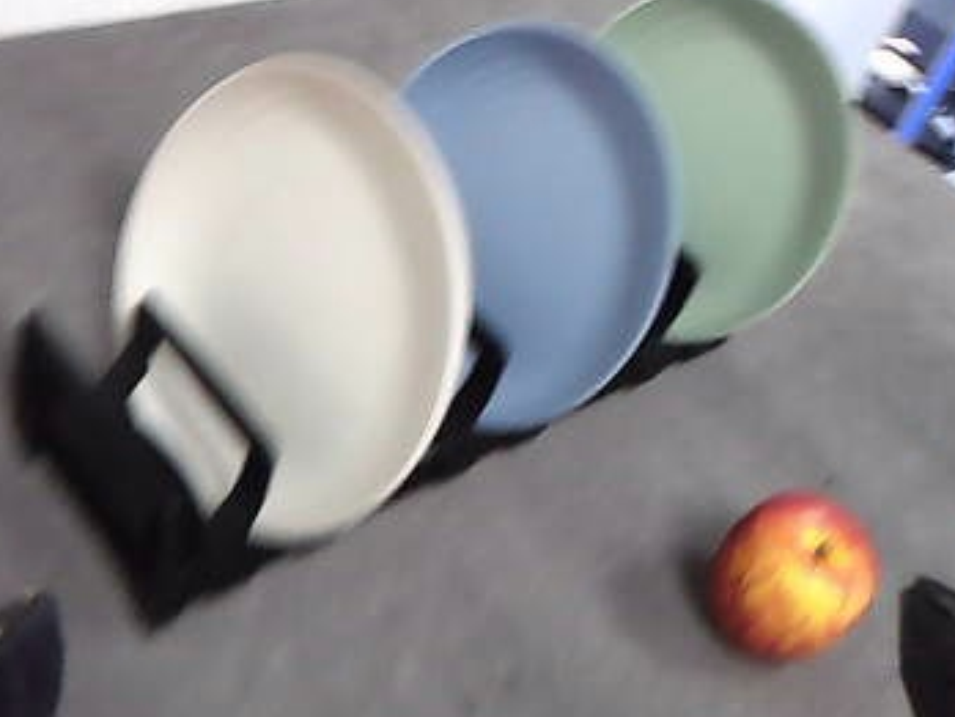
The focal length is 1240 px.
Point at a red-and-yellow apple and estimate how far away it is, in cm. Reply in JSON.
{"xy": [791, 575], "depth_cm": 57.0}
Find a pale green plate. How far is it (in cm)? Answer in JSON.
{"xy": [739, 152], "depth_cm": 71.2}
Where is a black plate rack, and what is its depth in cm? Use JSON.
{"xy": [122, 451], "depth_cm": 50.7}
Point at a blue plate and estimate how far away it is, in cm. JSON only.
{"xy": [544, 215], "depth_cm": 63.3}
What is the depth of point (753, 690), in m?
0.591
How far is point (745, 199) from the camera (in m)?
0.710
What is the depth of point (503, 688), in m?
0.111
